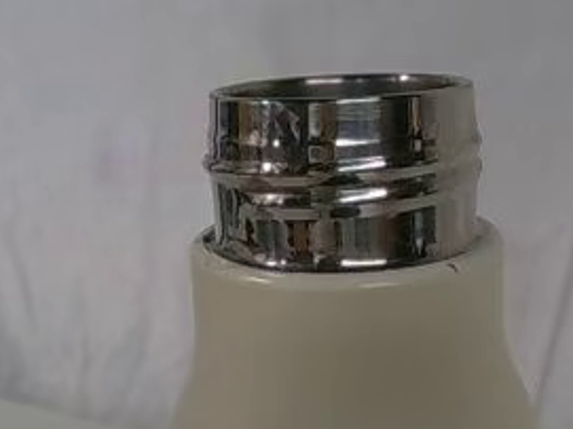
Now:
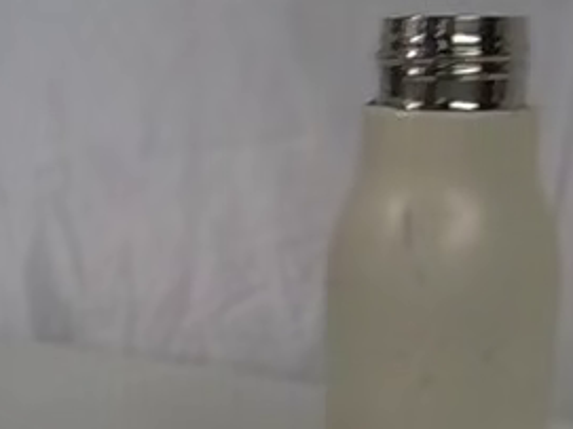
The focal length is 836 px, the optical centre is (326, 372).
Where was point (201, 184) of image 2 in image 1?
[161, 215]
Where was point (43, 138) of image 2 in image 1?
out of view
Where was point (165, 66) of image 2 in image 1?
[120, 77]
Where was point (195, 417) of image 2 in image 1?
out of view
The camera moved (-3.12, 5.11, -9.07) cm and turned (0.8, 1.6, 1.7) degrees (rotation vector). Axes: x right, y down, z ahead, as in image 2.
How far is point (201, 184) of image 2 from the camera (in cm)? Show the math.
Same point in image 1: (161, 215)
Lens distortion: small
Without the rotation = (161, 215) rotated by (-0.8, -1.6, -1.7) degrees = (133, 231)
Shift in x = 133 − 201 = -68 px
Pixels from centre = 133 − 326 = -193 px
Depth = (focal length × move right − pixels from centre × move ahead) / shift = (836 × (-3.12) − (-193) × (-9.07)) / (-68) = (-2608.32 − 1750.51) / (-68) = -4358.83 / (-68) = 64.1 cm
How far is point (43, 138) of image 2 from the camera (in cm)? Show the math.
Same point in image 1: out of view, so can't triangulate
Depth ≈ 67.6 cm
